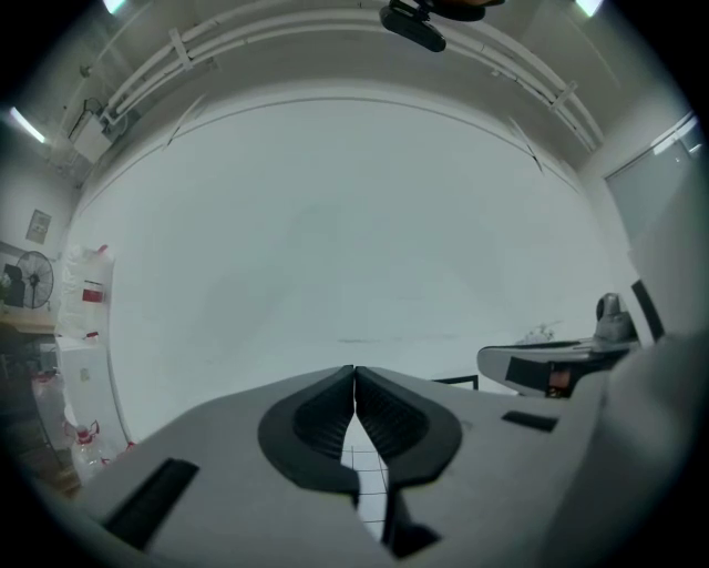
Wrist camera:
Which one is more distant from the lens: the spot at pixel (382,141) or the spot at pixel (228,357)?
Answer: The spot at pixel (382,141)
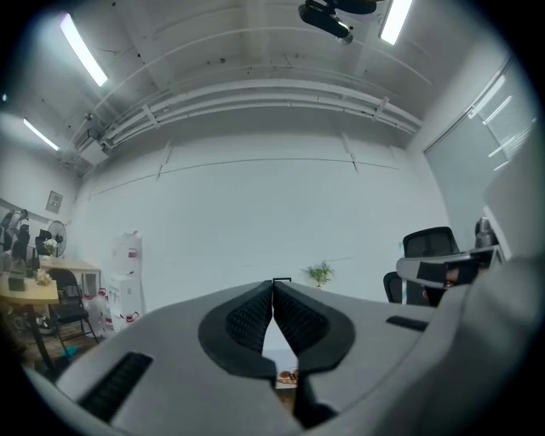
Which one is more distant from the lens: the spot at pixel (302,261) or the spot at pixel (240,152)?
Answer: The spot at pixel (240,152)
